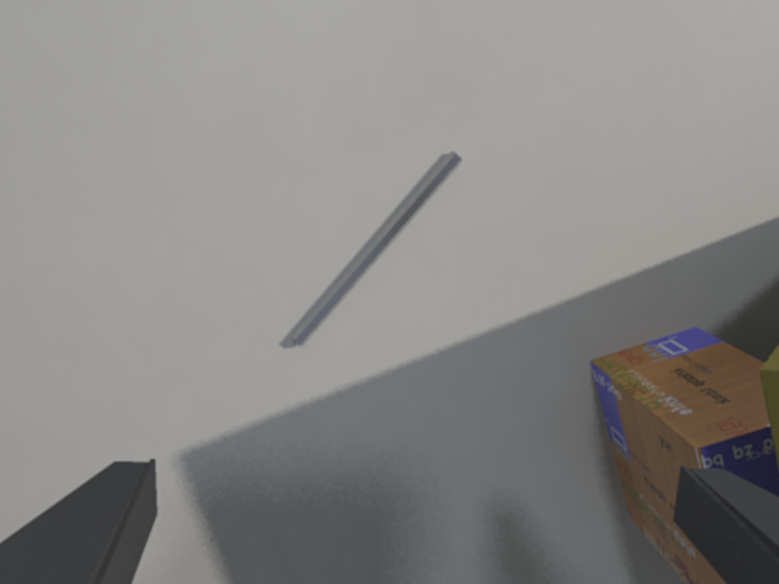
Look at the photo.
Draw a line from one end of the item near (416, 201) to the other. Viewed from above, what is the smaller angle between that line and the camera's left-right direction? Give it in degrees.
approximately 49 deg
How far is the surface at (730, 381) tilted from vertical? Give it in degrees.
approximately 0 deg
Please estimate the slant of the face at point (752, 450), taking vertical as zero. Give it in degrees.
approximately 90 deg
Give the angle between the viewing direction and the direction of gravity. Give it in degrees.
approximately 15 deg
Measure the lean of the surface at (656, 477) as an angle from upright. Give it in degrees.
approximately 0 deg
